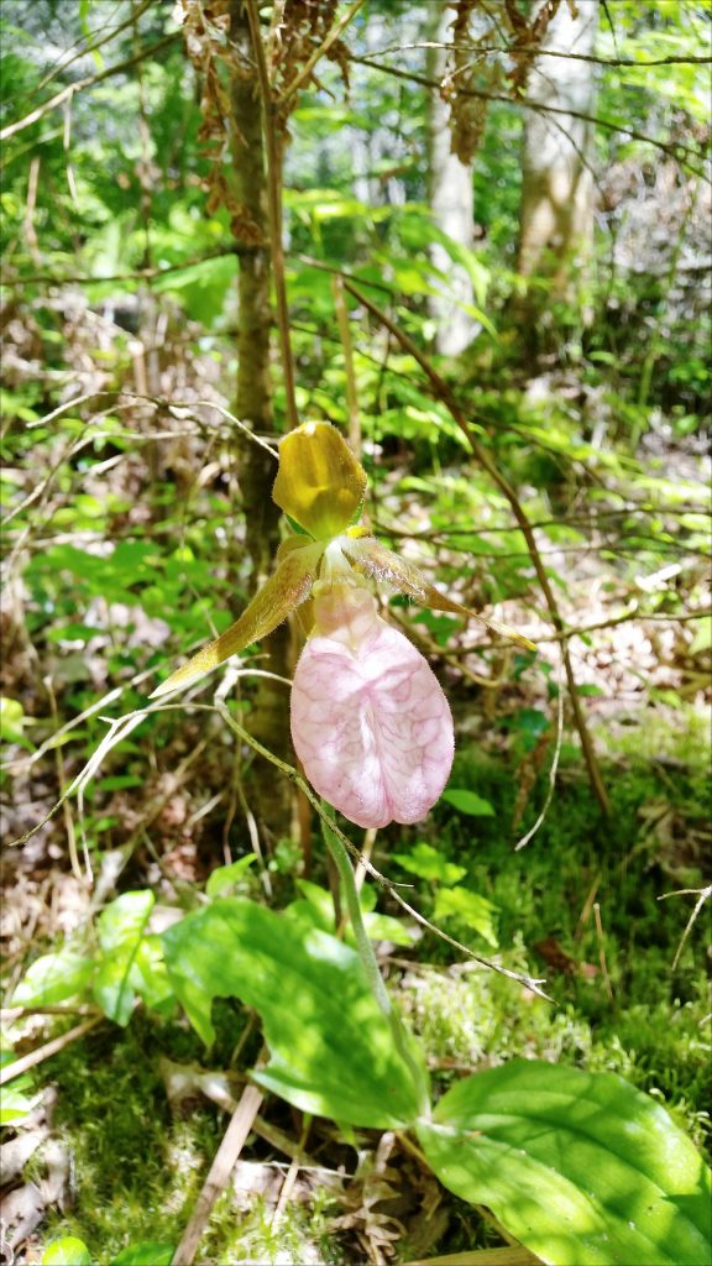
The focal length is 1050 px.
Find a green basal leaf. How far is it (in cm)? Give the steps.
Location: (297, 1009)
Edges: (188, 915), (413, 1118)
Size in the image = √((413 − 188)² + (1118 − 915)²) = 303 px
Actual size ≈ 9.5 cm
Distance = focal length × actual size ÷ size in the image = 1050 × 9.5 ÷ 303 = 32.9 cm
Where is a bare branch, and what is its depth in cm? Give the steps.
Location: (519, 521)
Edges: (349, 281), (607, 812)
Size in the image = √((607 − 349)² + (812 − 281)²) = 590 px
Actual size ≈ 22.2 cm
Distance = focal length × actual size ÷ size in the image = 1050 × 22.2 ÷ 590 = 39.5 cm
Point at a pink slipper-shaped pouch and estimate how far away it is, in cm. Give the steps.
Location: (367, 715)
Edges: (333, 585), (398, 821)
Size in the image = √((398 − 333)² + (821 − 585)²) = 245 px
Actual size ≈ 5.5 cm
Distance = focal length × actual size ÷ size in the image = 1050 × 5.5 ÷ 245 = 23.6 cm
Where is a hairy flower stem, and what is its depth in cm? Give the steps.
Location: (370, 955)
Edges: (322, 800), (425, 1114)
Size in the image = √((425 − 322)² + (1114 − 800)²) = 330 px
Actual size ≈ 9.1 cm
Distance = focal length × actual size ÷ size in the image = 1050 × 9.1 ÷ 330 = 29.0 cm
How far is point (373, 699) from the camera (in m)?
0.24
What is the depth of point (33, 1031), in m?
0.39
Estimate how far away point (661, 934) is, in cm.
42.2
